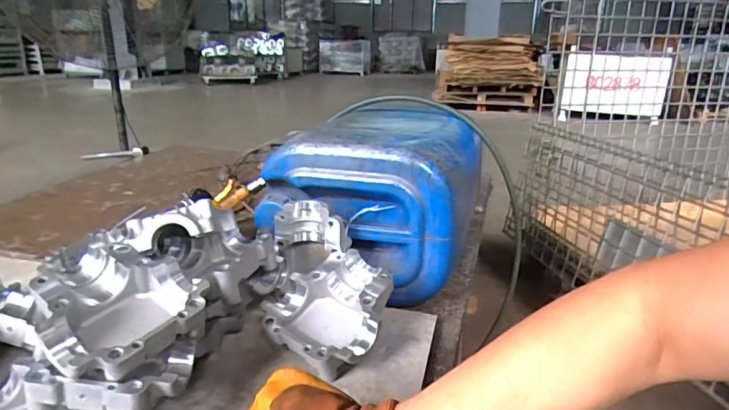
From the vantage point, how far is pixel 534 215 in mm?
1562

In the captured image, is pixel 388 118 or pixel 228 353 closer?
pixel 228 353

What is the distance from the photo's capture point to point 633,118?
1.782 m

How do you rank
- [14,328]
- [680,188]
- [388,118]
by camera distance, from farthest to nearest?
[680,188], [388,118], [14,328]

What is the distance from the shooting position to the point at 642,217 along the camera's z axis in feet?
3.797

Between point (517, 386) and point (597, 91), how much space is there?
64.90 inches

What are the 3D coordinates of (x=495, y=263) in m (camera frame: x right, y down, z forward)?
(0.517, 0.231, 1.924)

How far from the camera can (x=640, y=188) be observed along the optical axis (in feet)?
3.822

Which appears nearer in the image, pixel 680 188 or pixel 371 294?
pixel 371 294

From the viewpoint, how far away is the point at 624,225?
47.92 inches

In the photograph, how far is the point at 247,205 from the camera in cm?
106.1

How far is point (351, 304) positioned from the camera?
592mm

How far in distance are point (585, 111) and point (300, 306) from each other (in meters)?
1.451

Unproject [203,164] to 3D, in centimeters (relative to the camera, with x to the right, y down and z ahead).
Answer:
(-51.3, -13.0, 156.3)

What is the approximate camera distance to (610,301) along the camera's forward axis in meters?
0.313

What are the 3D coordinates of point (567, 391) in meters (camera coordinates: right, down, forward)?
(0.129, 0.118, 0.310)

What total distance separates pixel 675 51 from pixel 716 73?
0.718ft

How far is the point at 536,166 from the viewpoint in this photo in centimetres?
159.7

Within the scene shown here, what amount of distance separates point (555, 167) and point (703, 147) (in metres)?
0.799

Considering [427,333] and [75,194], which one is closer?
[427,333]

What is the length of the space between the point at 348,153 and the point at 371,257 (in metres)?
0.157

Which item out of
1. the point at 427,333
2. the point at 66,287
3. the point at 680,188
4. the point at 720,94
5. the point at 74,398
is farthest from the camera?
the point at 720,94

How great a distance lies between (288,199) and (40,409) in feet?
1.272
